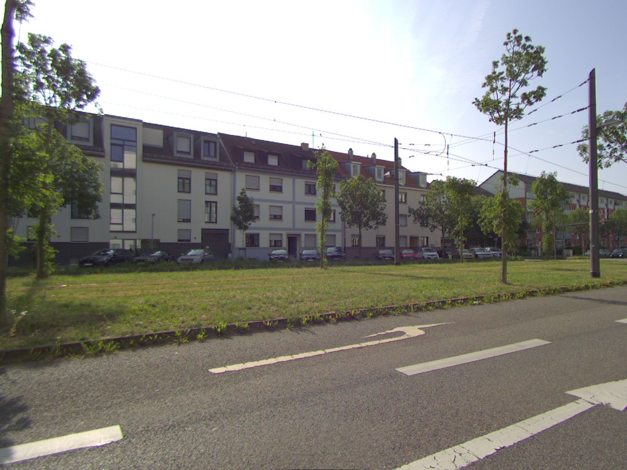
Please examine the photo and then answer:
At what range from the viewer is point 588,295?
10.7m

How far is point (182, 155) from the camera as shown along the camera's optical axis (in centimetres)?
3825

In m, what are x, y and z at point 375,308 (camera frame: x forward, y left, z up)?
(7.91, -1.28, -1.46)

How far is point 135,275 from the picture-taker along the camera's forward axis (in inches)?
590

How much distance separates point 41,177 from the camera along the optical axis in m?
6.04

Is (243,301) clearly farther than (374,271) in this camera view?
No

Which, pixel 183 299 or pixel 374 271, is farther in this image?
pixel 374 271

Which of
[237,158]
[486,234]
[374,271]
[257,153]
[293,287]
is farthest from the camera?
[486,234]

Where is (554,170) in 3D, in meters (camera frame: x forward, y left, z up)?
(35.97, -22.87, 5.83)

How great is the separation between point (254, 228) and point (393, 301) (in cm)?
3516

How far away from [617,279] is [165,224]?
34.7 meters

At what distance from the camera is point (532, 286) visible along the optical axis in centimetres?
1157

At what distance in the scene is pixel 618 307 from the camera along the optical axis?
28.6ft

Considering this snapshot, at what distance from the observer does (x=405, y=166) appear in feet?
198

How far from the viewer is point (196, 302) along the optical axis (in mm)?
7757

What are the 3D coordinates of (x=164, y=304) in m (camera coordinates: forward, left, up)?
(7.44, 2.83, -1.28)

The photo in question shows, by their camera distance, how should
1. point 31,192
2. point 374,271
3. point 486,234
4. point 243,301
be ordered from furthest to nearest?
point 486,234 → point 374,271 → point 243,301 → point 31,192

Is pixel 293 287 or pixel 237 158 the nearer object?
pixel 293 287

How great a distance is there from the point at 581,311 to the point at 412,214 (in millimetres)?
39121

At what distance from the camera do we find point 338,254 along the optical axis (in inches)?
1333

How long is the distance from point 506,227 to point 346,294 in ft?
22.8

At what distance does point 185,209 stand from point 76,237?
9470 millimetres

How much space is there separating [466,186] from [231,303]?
25.0m
